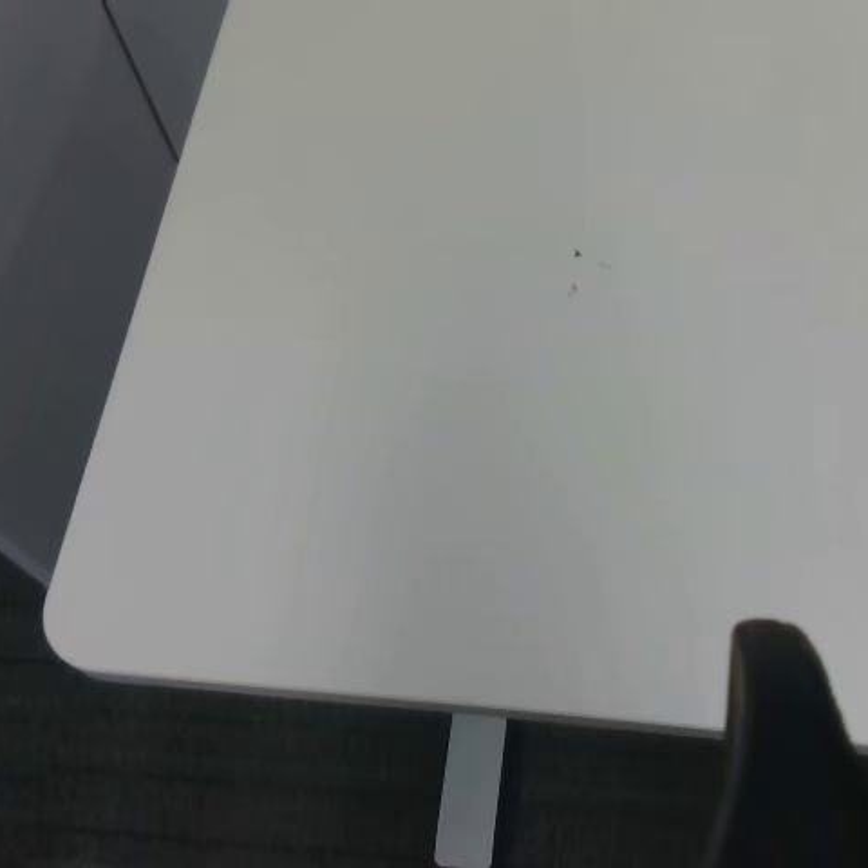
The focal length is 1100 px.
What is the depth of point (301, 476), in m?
0.531
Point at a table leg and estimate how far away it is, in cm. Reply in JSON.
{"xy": [463, 841], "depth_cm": 132.8}
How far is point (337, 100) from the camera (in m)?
0.634
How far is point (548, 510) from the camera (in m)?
0.519
